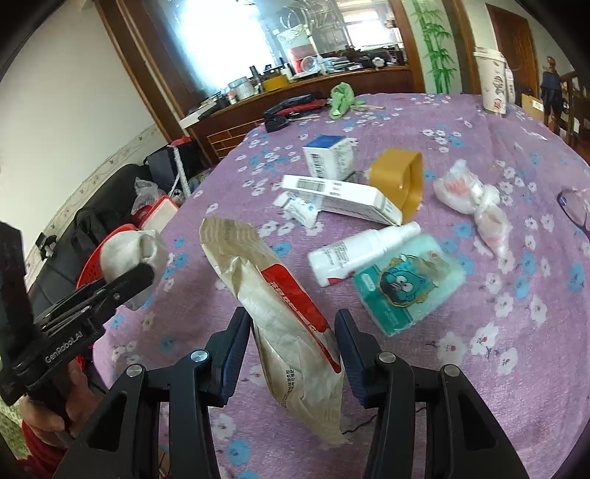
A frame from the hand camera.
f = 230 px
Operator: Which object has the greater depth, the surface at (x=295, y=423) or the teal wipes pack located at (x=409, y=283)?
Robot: the teal wipes pack located at (x=409, y=283)
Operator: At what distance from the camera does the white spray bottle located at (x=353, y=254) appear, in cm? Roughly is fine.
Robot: 17 cm
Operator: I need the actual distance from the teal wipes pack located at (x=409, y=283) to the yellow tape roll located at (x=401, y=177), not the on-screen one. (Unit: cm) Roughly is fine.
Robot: 8 cm
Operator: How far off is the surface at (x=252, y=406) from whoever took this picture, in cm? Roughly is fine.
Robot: 14 cm
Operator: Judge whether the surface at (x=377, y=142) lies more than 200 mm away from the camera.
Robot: yes
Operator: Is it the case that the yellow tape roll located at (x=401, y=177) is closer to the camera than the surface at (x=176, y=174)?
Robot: yes
